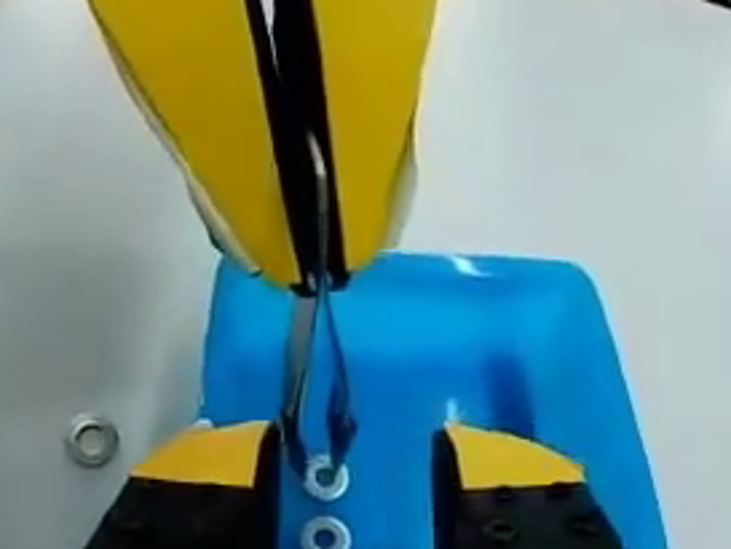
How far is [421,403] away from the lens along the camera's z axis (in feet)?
0.664

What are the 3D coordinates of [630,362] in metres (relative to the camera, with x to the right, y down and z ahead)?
(0.114, 0.042, 0.227)

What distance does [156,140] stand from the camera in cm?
27.0

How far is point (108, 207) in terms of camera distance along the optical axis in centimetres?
23.8

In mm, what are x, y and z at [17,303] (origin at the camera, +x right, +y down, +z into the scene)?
(-141, 18, 200)

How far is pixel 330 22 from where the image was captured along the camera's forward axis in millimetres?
69

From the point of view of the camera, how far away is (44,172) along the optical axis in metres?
0.245

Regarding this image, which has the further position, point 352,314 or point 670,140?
point 670,140

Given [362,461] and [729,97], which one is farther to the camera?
[729,97]

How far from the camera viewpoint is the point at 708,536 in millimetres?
177

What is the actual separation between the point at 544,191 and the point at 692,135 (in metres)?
0.160

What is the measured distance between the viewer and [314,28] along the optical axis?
0.069m

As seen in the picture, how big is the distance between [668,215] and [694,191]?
41 mm

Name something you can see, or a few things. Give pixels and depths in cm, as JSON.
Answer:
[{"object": "blue container", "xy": [547, 354], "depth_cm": 19.6}, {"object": "washer", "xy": [95, 445], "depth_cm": 17.4}]

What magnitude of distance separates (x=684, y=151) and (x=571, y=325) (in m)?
0.230

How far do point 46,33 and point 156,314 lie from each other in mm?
248

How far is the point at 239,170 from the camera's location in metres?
0.067

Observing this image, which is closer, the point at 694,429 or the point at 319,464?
the point at 319,464
